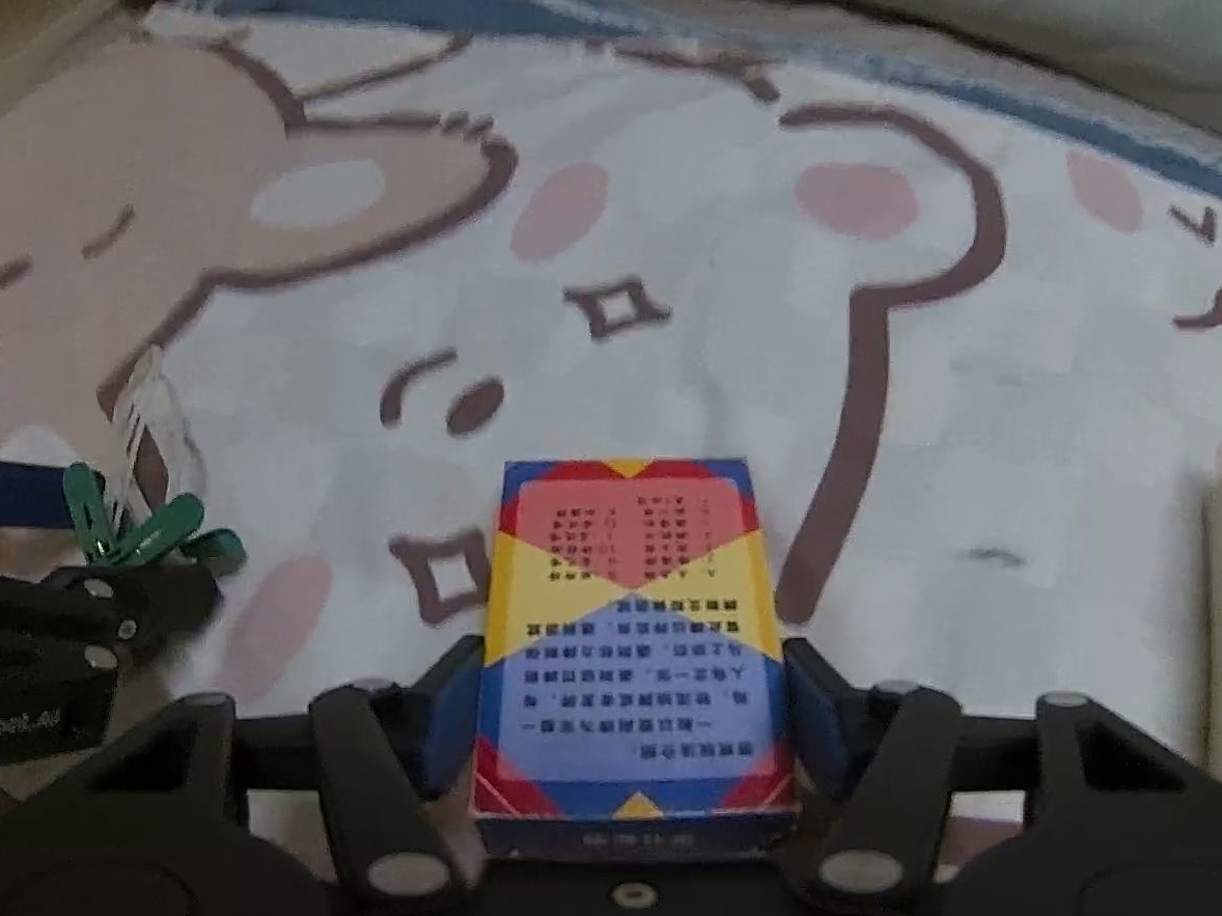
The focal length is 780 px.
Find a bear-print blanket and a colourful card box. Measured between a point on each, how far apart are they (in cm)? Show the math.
Bear-print blanket: at (984, 353), depth ≈ 21.9 cm
Colourful card box: at (633, 685), depth ≈ 12.5 cm
Offset across the image ≈ 12.8 cm
Depth offset = 21.9 − 12.5 = 9.4 cm
Distance = √(offset across the image² + depth offset²) = √(12.8² + 9.4²) = 15.9 cm
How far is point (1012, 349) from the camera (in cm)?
21.9
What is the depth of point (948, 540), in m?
0.19
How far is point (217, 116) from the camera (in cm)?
33.1
